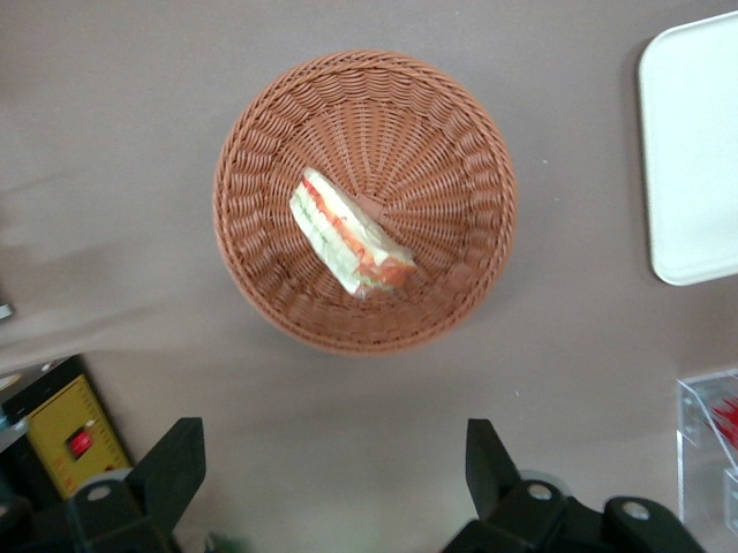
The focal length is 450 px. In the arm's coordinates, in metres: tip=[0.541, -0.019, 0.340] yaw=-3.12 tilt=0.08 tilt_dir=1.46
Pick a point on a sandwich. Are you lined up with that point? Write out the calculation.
Sandwich: at (346, 235)
Going straight down, the gripper lands at: (358, 282)
Gap right in the picture ≈ -0.010 m
Gap up in the picture ≈ 0.034 m
Picture right, in the arm's axes = (cos(yaw), sin(yaw)) = (cos(-3.12), sin(-3.12)) = (-1.000, -0.022)
Picture up, in the arm's axes = (-sin(yaw), cos(yaw)) = (0.022, -1.000)
Move = gap right × picture right + gap up × picture up = -0.010 × (-1.000, -0.022) + 0.034 × (0.022, -1.000) = (0.011, -0.034) m
Target = tip + move = (0.541, -0.019) + (0.011, -0.034) = (0.552, -0.053) m
Distance to move = √(0.011² + (-0.034)²) = 0.036 m
Lined up (within 0.02 m)? 0.036 ≥ 0.02, so no
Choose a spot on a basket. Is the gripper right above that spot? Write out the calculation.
Basket: at (449, 138)
Going straight down, the gripper lands at: (358, 282)
Gap right in the picture ≈ 0.091 m
Gap up in the picture ≈ 0.119 m
Picture right, in the arm's axes = (cos(yaw), sin(yaw)) = (cos(-3.12), sin(-3.12)) = (-1.000, -0.022)
Picture up, in the arm's axes = (-sin(yaw), cos(yaw)) = (0.022, -1.000)
Move = gap right × picture right + gap up × picture up = 0.091 × (-1.000, -0.022) + 0.119 × (0.022, -1.000) = (-0.088, -0.121) m
Target = tip + move = (0.541, -0.019) + (-0.088, -0.121) = (0.453, -0.140) m
Distance to move = √((-0.088)² + (-0.121)²) = 0.150 m
Lined up (within 0.02 m)? 0.150 ≥ 0.02, so no
